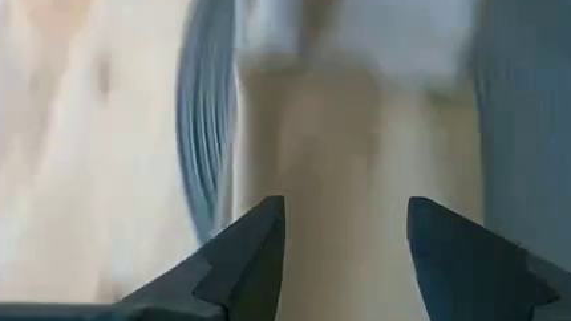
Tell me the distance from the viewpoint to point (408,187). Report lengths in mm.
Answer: 179
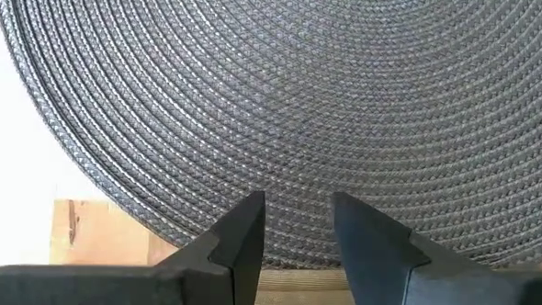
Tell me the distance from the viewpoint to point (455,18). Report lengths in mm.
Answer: 144
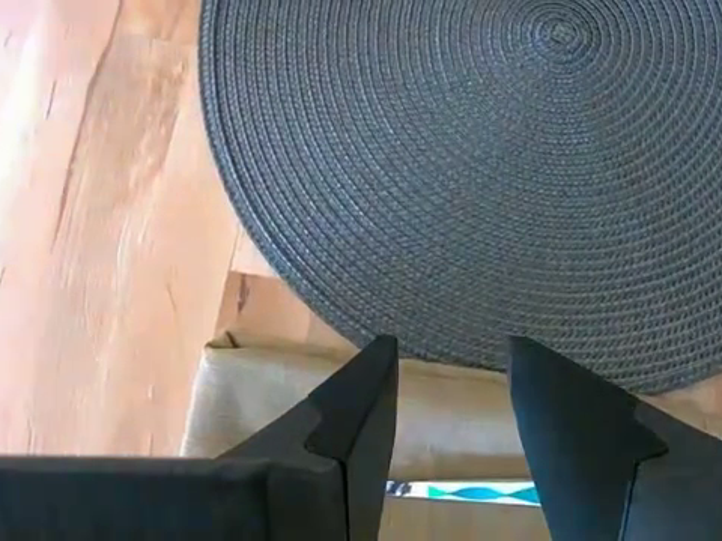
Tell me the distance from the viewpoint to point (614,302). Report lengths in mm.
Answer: 229
